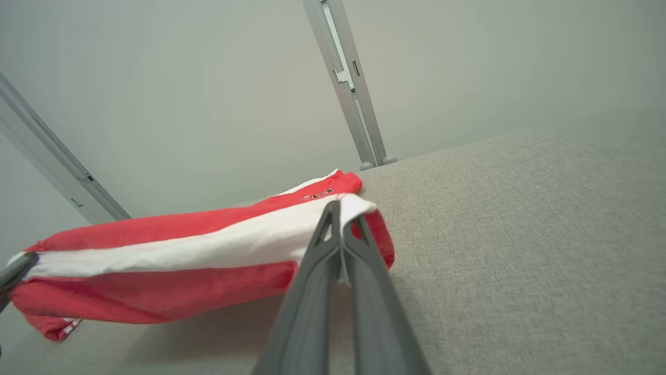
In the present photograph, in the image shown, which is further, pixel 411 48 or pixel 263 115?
pixel 263 115

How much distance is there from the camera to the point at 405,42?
0.562 m

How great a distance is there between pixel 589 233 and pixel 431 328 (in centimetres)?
14.9

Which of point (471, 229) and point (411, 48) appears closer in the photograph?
point (471, 229)

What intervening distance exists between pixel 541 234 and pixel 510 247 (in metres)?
0.029

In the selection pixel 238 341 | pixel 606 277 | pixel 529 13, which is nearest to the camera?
pixel 606 277

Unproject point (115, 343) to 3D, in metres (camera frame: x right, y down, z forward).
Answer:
(-0.258, 0.187, 0.292)

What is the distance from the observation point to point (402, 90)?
618mm

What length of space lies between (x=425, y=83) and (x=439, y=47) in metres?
0.077

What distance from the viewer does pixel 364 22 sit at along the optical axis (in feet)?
1.824

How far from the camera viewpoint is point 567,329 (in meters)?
0.154

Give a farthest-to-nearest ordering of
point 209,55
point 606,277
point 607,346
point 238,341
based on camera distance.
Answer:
point 209,55
point 238,341
point 606,277
point 607,346

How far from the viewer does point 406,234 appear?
0.866 feet

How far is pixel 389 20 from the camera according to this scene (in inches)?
21.45

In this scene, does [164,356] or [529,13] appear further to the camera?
[529,13]

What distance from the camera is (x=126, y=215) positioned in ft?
3.259

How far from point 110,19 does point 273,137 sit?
19.68 inches

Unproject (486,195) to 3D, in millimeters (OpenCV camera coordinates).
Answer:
(164, 10, 272)

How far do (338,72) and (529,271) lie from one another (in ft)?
1.850

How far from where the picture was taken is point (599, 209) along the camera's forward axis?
8.33 inches

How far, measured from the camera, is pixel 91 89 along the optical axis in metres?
0.733

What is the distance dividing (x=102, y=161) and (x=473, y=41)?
1.185 metres

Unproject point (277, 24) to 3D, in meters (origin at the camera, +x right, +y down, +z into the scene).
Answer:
(-0.126, -0.370, 0.580)
